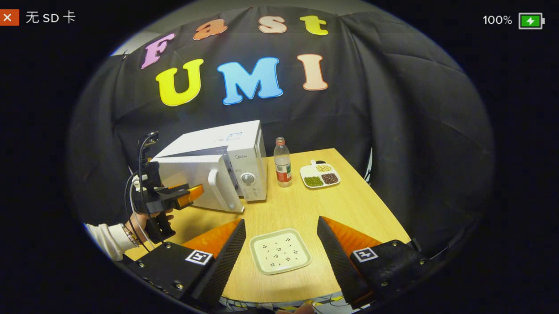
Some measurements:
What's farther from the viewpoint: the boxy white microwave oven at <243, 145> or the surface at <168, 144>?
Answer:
Farther: the surface at <168, 144>
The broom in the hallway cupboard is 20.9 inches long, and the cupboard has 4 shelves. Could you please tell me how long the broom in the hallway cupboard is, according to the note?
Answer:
20.9 inches
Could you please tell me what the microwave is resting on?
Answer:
The microwave is on the light wooden table.
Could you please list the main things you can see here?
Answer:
Microwave, bottle, divided tray, square dish, table, colourful letters, black curtain, gripper jaws
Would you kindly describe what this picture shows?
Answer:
A fisheye view shows gripper jaws reaching over a tabletop scene in front of a black curtain decorated with colourful letters.
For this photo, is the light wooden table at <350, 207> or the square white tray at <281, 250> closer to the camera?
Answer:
The square white tray is closer to the camera.
